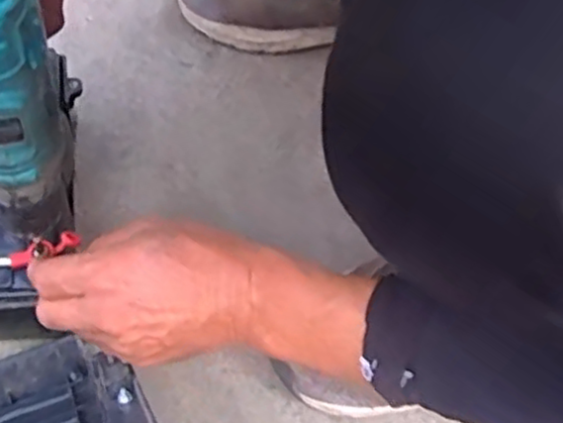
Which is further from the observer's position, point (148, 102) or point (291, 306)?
point (148, 102)

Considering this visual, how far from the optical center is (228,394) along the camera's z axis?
52.6 centimetres

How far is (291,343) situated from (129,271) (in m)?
0.094

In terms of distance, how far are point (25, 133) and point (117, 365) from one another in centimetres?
18.4

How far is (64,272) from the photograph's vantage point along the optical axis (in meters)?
0.376

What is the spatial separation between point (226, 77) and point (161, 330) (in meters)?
0.343

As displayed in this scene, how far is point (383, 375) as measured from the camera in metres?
0.357

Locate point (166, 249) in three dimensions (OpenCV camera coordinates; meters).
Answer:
(-0.063, 0.021, 0.383)

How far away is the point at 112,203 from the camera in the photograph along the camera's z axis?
58.7 cm

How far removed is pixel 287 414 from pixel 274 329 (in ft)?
0.574

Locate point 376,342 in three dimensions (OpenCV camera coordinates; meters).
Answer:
(0.045, 0.064, 0.355)

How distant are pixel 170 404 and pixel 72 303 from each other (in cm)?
16.7

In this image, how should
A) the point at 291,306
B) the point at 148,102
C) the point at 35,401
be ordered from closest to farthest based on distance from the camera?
1. the point at 291,306
2. the point at 35,401
3. the point at 148,102

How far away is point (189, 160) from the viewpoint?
61.6cm

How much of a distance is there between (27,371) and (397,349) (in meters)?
0.281

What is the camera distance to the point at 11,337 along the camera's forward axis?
508mm

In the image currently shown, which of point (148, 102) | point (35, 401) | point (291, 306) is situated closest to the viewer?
point (291, 306)

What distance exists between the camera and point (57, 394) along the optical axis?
0.487m

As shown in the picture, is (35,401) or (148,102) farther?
(148,102)

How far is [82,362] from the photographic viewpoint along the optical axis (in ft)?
1.649

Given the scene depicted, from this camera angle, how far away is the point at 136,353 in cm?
38.1

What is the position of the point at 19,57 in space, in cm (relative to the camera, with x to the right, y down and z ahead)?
(-10.1, -5.9, 26.4)
